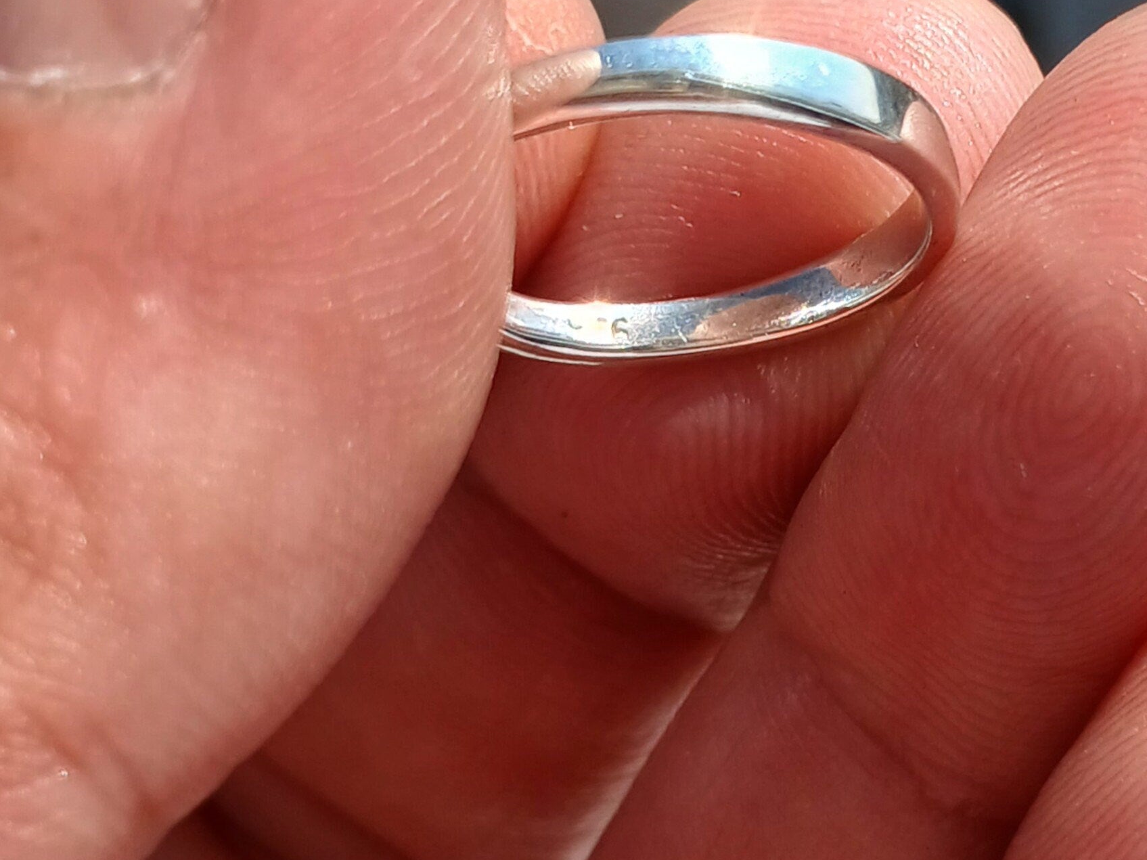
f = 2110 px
The silver ring: less than 3.1 cm from camera? Reply YES or NO.

NO

What's the straight distance from the silver ring at x=765, y=99 over to point x=287, y=594 in centimetres? Number only.

2.3

Guess how far point x=36, y=628 is from the lens. I need it in centimetres. Number only.

6.8

What's the depth of point x=534, y=277 in this frame in centimetres? Number only.

8.0

How far does point x=36, y=628 sit from point x=348, y=584 in centimetres? Number only.

1.0

